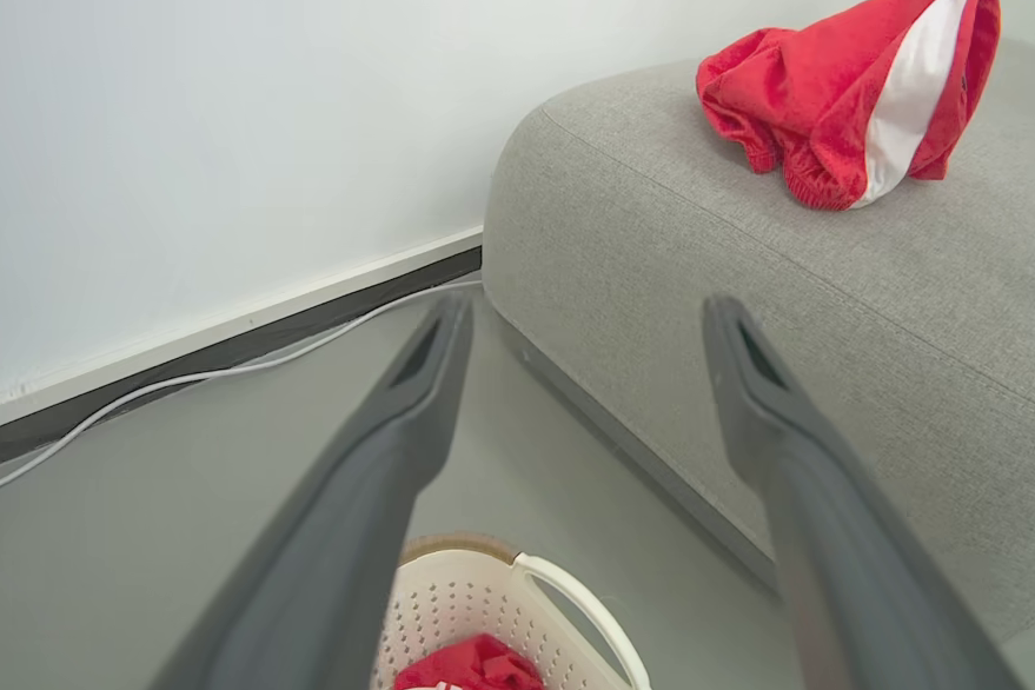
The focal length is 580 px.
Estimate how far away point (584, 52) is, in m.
0.69
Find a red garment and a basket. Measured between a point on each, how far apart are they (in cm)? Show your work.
Red garment: pixel (847, 110), depth ≈ 33.9 cm
Basket: pixel (465, 592), depth ≈ 36.8 cm
Offset in the image plane ≈ 38.0 cm
Depth offset = 36.8 - 33.9 = 2.9 cm
Straight-line distance = sqrt(offset in the image plane^2 + depth offset^2) = sqrt(38.0^2 + 2.9^2) = 38.1 cm
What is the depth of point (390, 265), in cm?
65.2
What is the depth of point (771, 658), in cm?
43.4
